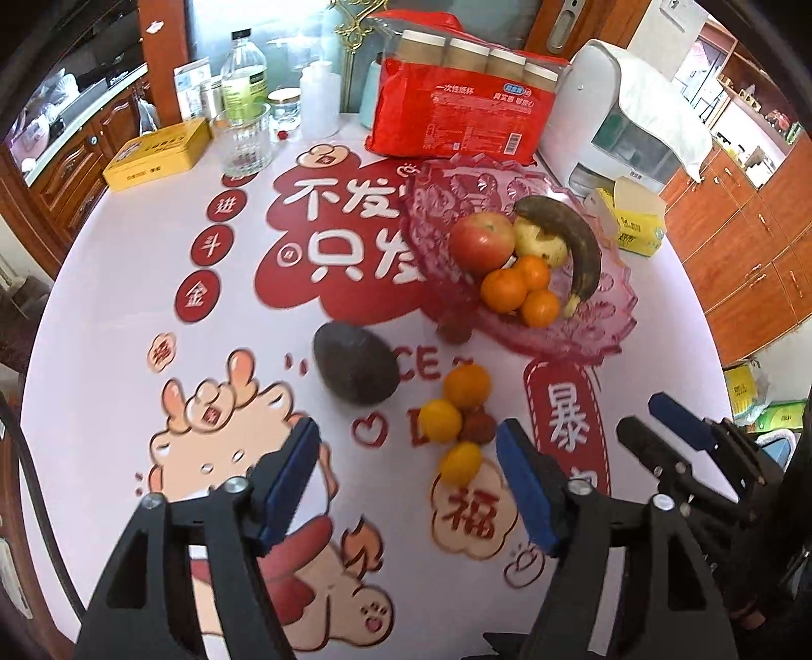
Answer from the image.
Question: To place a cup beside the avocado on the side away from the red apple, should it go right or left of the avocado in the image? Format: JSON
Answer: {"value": "left"}

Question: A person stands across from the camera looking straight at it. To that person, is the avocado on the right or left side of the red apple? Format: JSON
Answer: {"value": "right"}

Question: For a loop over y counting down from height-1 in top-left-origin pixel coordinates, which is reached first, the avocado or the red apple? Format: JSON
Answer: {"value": "the avocado"}

